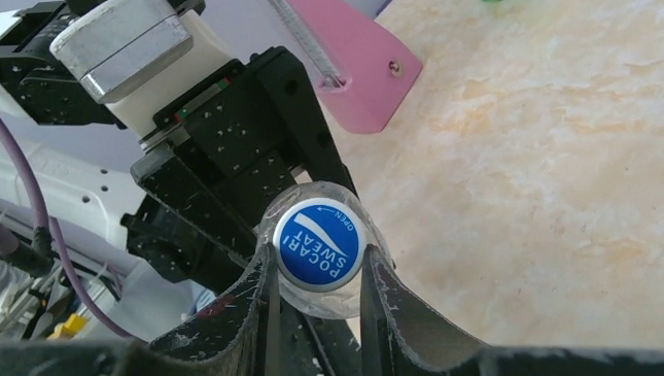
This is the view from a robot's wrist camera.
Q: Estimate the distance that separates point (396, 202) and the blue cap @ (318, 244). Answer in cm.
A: Approx. 30.3 cm
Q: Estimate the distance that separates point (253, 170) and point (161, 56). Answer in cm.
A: Approx. 9.2 cm
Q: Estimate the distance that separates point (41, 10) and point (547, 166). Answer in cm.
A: Approx. 37.7 cm
